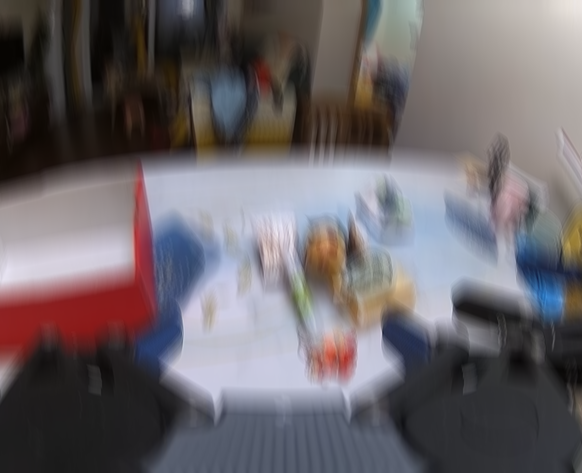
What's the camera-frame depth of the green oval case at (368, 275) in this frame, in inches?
14.9 inches
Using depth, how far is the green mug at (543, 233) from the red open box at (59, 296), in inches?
30.7 inches
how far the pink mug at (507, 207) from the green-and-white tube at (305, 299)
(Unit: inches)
20.1 inches
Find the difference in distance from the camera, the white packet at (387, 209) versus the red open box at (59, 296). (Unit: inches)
12.3 inches
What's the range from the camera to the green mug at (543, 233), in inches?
19.2 inches
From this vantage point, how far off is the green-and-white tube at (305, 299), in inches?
13.9 inches
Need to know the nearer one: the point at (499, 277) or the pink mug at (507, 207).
the point at (499, 277)
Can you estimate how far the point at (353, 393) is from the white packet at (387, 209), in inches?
13.2 inches
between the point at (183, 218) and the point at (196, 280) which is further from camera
the point at (183, 218)
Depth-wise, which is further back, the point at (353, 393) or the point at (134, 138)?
the point at (134, 138)
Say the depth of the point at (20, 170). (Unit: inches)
76.9 inches
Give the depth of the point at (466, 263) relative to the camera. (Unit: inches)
19.4 inches
